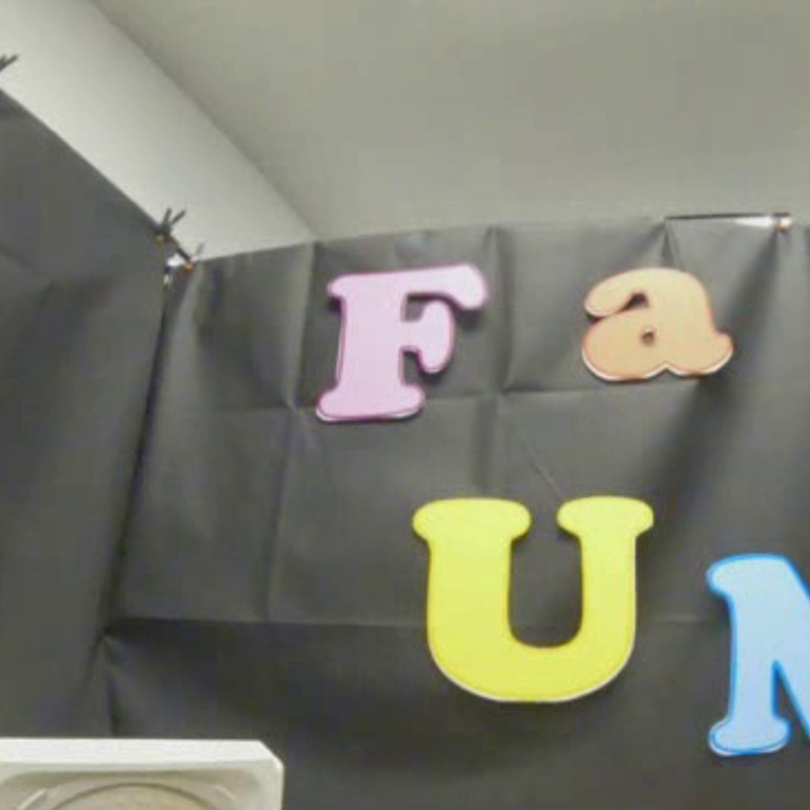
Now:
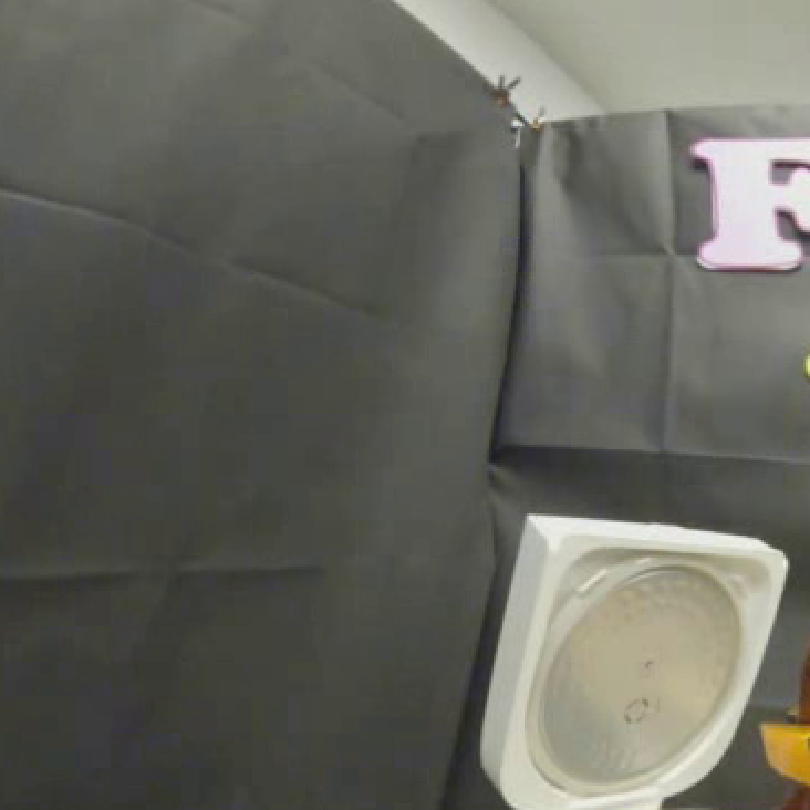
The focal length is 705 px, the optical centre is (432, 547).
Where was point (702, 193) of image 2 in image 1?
[331, 337]
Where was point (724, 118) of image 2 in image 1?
[372, 248]
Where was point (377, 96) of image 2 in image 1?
[6, 248]
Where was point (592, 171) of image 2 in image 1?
[228, 316]
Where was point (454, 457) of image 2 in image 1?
[66, 631]
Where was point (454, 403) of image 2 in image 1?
[61, 572]
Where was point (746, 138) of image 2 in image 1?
[386, 271]
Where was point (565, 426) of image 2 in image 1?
[174, 596]
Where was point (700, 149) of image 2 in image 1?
[337, 287]
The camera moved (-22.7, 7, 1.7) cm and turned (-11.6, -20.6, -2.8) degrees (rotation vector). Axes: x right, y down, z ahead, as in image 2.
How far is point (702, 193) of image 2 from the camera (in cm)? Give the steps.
In image 1: (331, 337)
Lens distortion: too large to triangulate
Depth by eye ~ 107.0 cm
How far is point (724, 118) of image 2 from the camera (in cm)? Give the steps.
In image 1: (372, 248)
Lens distortion: too large to triangulate
Depth by eye ~ 106.1 cm
